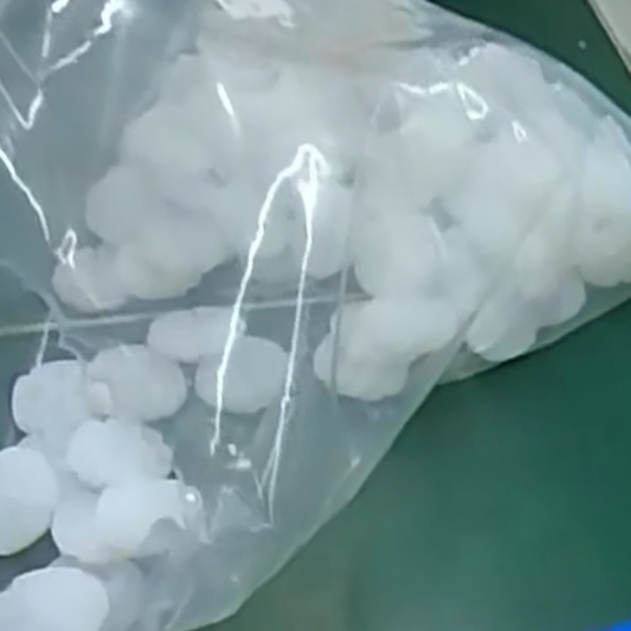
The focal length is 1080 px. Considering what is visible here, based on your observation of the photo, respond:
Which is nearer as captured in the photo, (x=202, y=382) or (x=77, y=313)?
(x=202, y=382)

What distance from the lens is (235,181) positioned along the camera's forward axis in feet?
1.568

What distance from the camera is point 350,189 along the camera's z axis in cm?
45.3

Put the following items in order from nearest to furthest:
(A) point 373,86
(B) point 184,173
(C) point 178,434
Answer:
(C) point 178,434 < (A) point 373,86 < (B) point 184,173

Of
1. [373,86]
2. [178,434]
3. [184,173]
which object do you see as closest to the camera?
[178,434]

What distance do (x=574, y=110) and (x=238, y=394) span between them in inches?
7.50

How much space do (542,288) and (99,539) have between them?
0.189 meters

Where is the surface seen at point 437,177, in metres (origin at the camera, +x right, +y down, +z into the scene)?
(0.049, -0.054, 0.442)

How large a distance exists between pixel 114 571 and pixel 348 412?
0.348ft

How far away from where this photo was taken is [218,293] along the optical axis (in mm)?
456

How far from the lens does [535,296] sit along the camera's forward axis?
0.412 metres

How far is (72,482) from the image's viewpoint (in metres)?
0.375

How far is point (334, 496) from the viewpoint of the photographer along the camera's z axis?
1.157 ft

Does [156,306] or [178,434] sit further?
[156,306]

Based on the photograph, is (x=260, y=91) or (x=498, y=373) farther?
(x=260, y=91)

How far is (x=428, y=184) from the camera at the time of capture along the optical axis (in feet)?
1.448

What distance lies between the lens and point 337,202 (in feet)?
1.488

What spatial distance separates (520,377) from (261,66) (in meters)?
0.160

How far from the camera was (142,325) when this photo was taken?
45.2 cm

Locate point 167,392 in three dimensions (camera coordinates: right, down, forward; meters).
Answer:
(-0.056, 0.030, 0.417)

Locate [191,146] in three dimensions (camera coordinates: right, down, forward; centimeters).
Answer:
(-5.3, -7.2, 49.2)

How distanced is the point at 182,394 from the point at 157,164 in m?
0.116

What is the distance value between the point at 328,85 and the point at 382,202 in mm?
50
